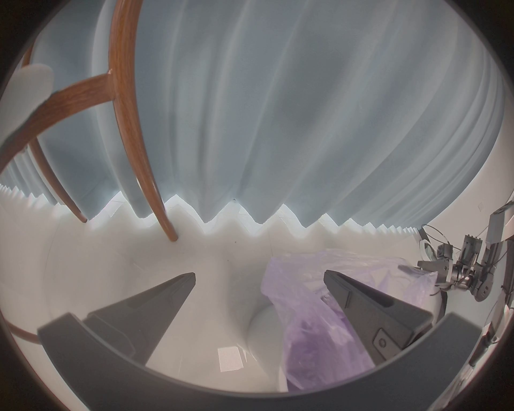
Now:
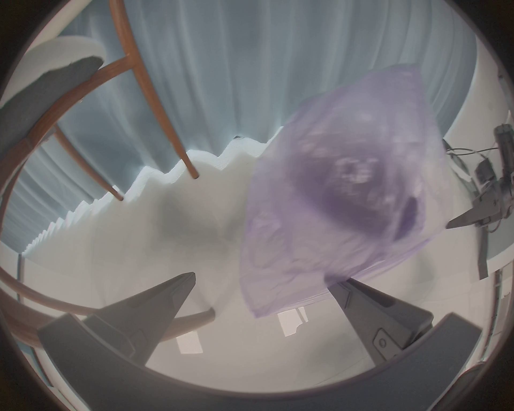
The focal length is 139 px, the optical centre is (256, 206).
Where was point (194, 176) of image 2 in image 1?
[172, 238]
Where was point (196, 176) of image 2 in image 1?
[174, 238]
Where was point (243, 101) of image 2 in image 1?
[256, 176]
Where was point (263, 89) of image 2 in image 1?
[285, 179]
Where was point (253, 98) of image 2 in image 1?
[269, 181]
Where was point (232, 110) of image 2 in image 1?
[240, 177]
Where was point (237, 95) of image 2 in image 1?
[252, 166]
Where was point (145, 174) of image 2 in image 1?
[119, 201]
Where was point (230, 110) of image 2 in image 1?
[237, 178]
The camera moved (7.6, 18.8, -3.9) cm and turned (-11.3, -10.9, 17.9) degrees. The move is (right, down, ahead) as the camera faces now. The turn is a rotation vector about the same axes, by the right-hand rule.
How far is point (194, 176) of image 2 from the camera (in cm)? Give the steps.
In image 1: (172, 238)
Lens distortion: too large to triangulate
Depth by eye ≈ 47.9 cm
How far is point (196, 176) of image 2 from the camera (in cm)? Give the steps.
In image 1: (174, 238)
Lens distortion: too large to triangulate
Depth by eye ≈ 48.3 cm
